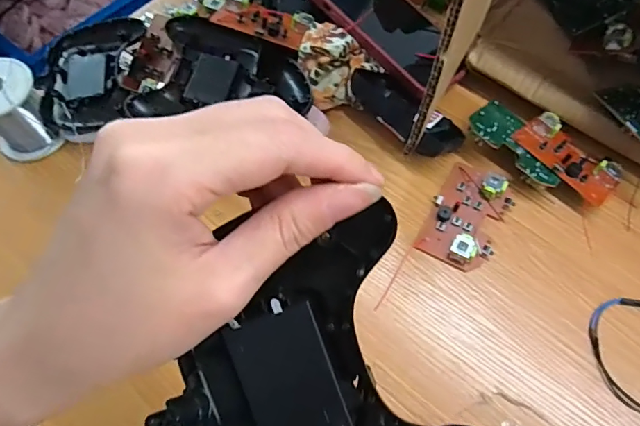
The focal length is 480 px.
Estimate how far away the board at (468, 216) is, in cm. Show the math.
Endpoints: (491, 171), (449, 265)
Actual size ≈ 8.5 cm
Size in the image = √((491 − 449)² + (265 − 171)²) = 103 px
Distance from the camera = focal length × actual size ÷ size in the image = 480 × 8.5 ÷ 103 = 39.6 cm
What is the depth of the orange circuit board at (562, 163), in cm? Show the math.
Endpoints: (529, 121), (611, 194)
Actual size ≈ 9.4 cm
Size in the image = √((611 − 529)² + (194 − 121)²) = 110 px
Distance from the camera = focal length × actual size ÷ size in the image = 480 × 9.4 ÷ 110 = 41.0 cm
